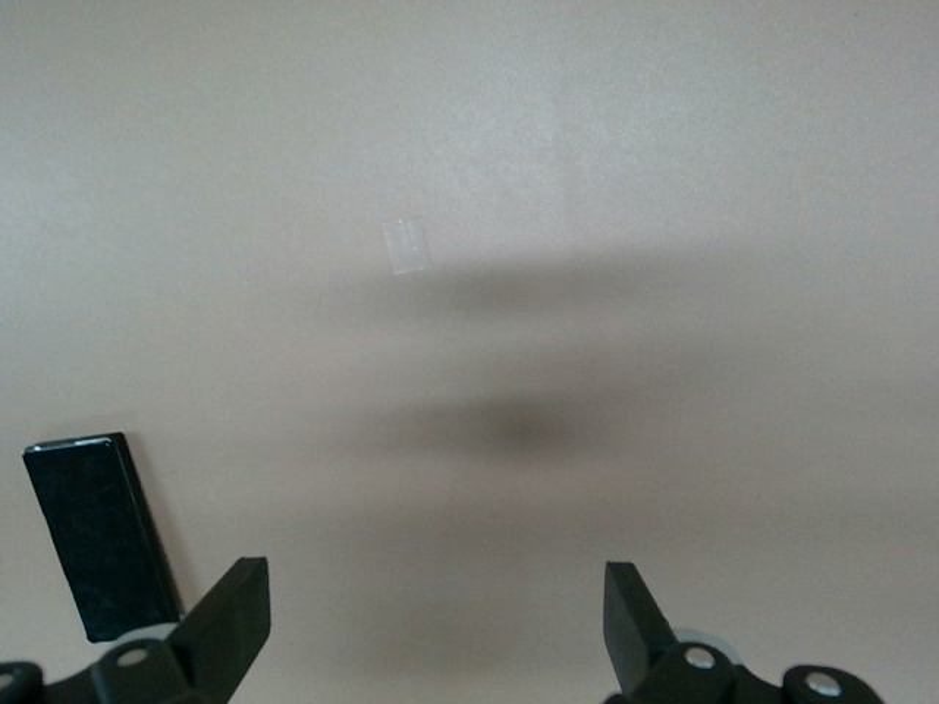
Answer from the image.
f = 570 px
**Question:** my fingertips and the phone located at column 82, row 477: how far apart? Give it in centimeters. Return JSON.
**Answer:** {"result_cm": 33.9}

